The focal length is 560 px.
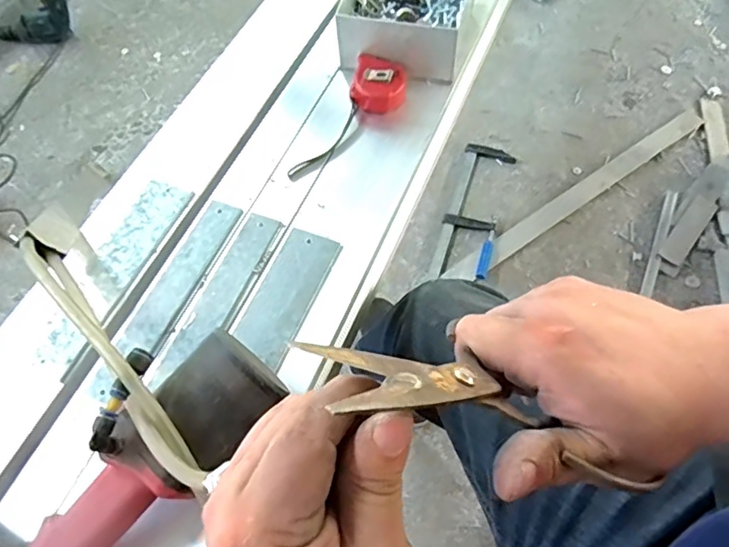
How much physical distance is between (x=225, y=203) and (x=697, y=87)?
54.05 inches

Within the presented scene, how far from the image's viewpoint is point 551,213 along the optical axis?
4.140 feet

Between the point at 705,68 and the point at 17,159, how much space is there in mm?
1807

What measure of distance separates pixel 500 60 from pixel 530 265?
0.64 m

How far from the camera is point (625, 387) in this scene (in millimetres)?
219

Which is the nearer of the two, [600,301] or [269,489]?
[269,489]

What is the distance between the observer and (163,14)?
163.6cm

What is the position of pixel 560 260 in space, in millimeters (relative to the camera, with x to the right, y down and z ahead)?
(433, -28, 1228)

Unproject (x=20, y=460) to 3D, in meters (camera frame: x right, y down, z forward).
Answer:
(-0.333, 0.180, 0.538)

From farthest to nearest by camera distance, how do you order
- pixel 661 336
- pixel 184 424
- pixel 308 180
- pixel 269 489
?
1. pixel 308 180
2. pixel 184 424
3. pixel 661 336
4. pixel 269 489

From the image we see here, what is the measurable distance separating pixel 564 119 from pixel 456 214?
0.41m

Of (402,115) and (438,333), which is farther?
(402,115)

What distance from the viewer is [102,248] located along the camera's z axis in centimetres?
61.8

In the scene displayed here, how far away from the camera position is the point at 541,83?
143.1 cm

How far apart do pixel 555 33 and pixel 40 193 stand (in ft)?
4.62

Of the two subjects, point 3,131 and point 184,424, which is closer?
point 184,424

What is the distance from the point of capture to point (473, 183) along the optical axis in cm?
131.0

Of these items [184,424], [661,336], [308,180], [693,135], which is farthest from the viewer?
[693,135]

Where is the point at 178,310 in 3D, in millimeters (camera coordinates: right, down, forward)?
(-192, 38, 576)

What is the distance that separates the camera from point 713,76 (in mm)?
1480

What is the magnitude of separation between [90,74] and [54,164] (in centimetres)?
31.5

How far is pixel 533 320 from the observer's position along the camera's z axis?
23.7 centimetres

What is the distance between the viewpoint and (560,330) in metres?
0.23
